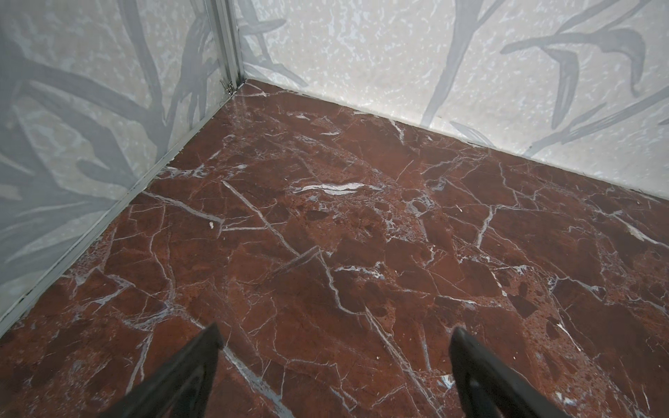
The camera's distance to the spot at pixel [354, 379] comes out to 20 cm.
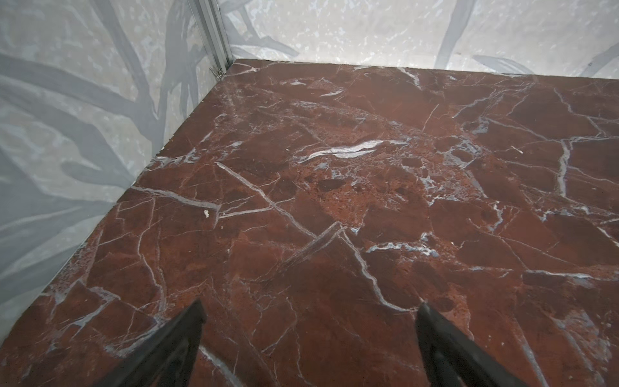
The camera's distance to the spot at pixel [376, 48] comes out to 36 cm.
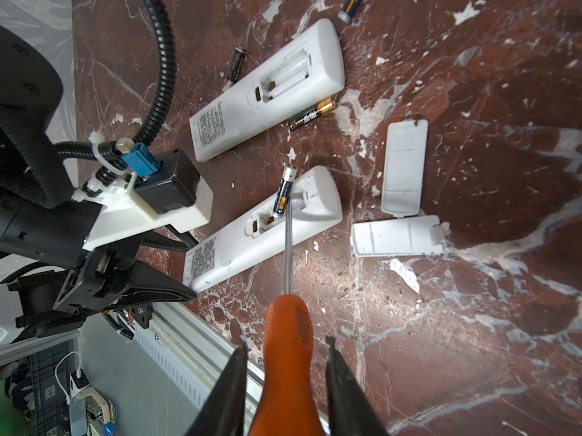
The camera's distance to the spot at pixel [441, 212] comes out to 17 cm.
